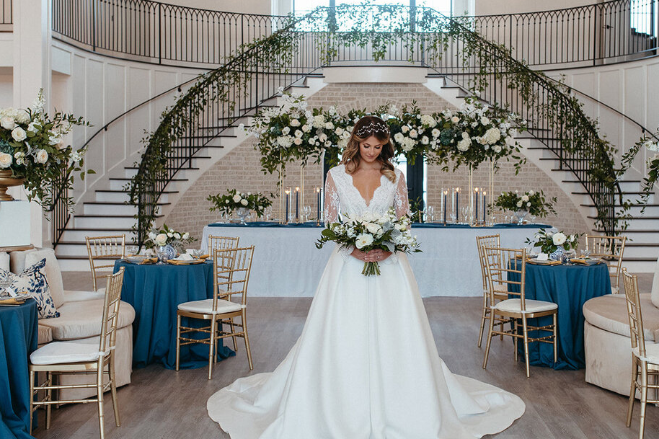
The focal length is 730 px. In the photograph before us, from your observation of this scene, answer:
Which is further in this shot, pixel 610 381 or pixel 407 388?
pixel 610 381

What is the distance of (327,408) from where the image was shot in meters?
3.84

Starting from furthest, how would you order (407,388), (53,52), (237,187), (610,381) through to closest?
(237,187)
(53,52)
(610,381)
(407,388)

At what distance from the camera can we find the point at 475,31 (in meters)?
13.9

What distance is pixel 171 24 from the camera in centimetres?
1362

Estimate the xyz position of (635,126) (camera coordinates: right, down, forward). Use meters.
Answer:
(5.29, -1.61, 12.25)

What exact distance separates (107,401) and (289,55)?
892 centimetres

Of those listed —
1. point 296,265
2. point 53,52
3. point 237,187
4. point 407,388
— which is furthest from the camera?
point 237,187

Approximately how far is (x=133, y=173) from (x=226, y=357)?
7.56m

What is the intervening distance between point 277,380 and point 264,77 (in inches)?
407

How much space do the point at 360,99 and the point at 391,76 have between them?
680mm

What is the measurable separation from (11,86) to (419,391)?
34.8 ft

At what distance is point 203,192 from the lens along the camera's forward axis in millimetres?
12319

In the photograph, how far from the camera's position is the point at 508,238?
8416 millimetres

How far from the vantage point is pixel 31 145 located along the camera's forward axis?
5.26 meters

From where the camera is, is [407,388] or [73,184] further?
[73,184]

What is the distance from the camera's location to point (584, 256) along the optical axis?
6070mm

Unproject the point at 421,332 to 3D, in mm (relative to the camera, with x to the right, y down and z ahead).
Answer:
(497, 611, 3904)

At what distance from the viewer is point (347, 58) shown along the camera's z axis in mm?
14517

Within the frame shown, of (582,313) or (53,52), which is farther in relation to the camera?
(53,52)

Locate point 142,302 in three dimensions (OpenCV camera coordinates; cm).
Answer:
(-145, 64, 573)

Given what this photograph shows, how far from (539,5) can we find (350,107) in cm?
462

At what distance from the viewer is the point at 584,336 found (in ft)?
17.9
